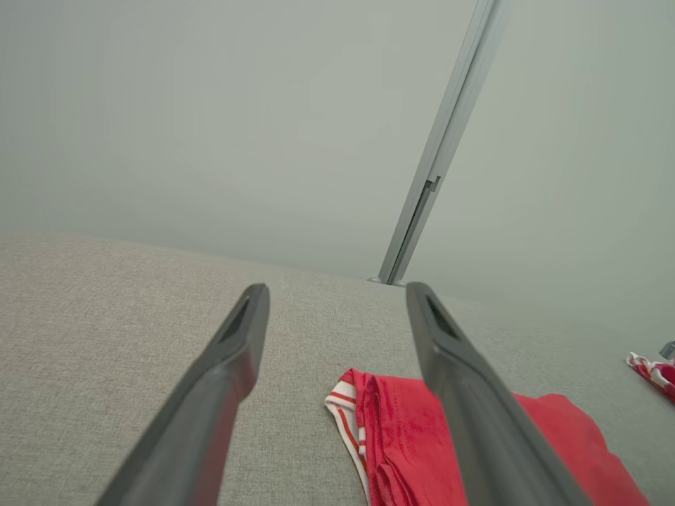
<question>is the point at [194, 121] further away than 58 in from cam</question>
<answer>no</answer>
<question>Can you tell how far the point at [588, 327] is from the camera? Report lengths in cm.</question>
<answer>56</answer>
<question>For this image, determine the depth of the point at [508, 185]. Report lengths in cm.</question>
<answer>77</answer>
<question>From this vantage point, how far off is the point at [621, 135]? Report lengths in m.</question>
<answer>0.75</answer>
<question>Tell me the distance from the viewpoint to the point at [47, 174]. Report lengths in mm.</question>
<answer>639</answer>
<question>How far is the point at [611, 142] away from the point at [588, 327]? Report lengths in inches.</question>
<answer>18</answer>
